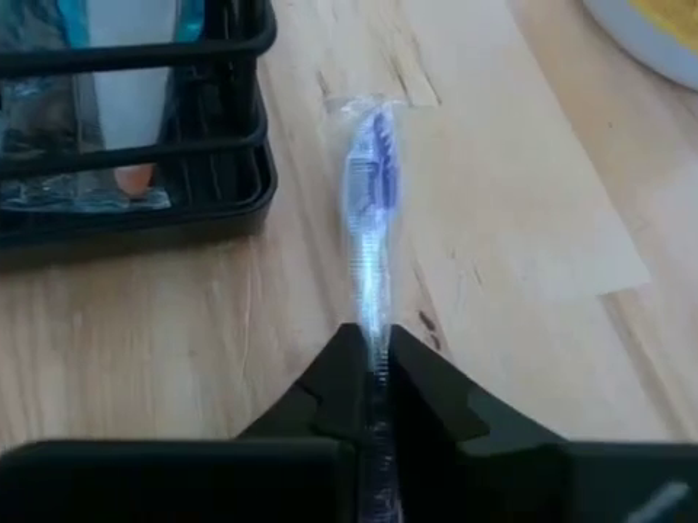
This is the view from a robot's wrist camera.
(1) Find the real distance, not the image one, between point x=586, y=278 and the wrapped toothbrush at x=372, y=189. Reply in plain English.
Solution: About 7cm, straight-line.
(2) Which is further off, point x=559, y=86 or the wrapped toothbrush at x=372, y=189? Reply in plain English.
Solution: Point x=559, y=86 lies farther out.
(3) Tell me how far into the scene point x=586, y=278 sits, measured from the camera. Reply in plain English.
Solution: Estimated at 14cm.
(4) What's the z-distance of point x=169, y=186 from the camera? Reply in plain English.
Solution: It's 10cm away.
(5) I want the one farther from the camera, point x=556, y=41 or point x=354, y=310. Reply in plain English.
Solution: The farther one is point x=556, y=41.
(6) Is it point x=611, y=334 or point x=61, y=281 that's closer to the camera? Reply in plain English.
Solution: Looks like point x=61, y=281.
